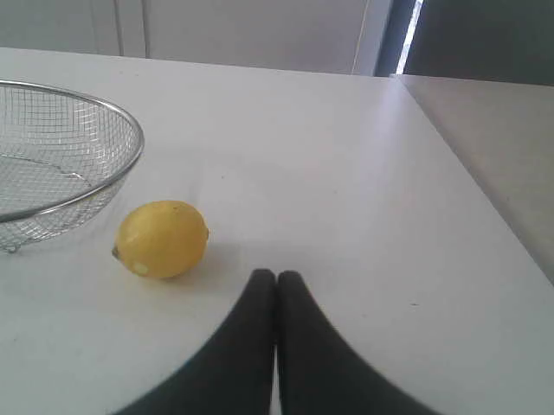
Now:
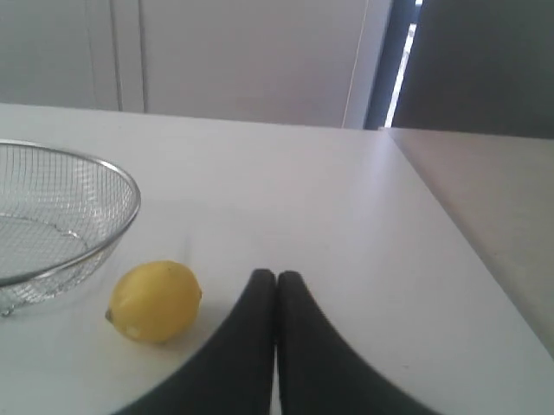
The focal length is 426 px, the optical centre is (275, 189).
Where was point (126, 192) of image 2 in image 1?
[129, 133]
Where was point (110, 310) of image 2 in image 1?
[116, 248]
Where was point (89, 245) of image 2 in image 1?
[93, 186]
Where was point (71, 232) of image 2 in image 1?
[75, 173]
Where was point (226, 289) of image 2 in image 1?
[232, 231]
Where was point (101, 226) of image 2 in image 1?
[105, 168]
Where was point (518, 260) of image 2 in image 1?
[529, 207]
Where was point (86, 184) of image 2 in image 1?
[88, 126]
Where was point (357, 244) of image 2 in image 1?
[366, 190]
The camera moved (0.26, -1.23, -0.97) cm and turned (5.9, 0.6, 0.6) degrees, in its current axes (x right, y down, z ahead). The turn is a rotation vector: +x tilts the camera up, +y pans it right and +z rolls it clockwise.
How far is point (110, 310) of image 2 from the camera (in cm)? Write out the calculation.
Same point in image 1: (116, 248)
Lens distortion: small
Corrected for the turn = (116, 248) rotated by (-5.9, -0.6, -0.6) degrees = (108, 296)
Shift in y = 296 - 310 = -14 px
Pixels from centre = 296 - 189 = 107 px
Depth = (focal length * move down - pixels from centre * move ahead) / shift = (426 * (-1.23) - 107 * (-0.97)) / (-14) = (-523.98 - (-103.79)) / (-14) = -420.19 / (-14) = 30.0 cm
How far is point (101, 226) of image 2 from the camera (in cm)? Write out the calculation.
Same point in image 1: (105, 168)
Lens distortion: small
Corrected for the turn = (105, 168) rotated by (-5.9, -0.6, -0.6) degrees = (100, 214)
Shift in y = 214 - 226 = -12 px
Pixels from centre = 214 - 189 = 25 px
Depth = (focal length * move down - pixels from centre * move ahead) / shift = (426 * (-1.23) - 25 * (-0.97)) / (-12) = (-523.98 - (-24.25)) / (-12) = -499.73 / (-12) = 41.6 cm
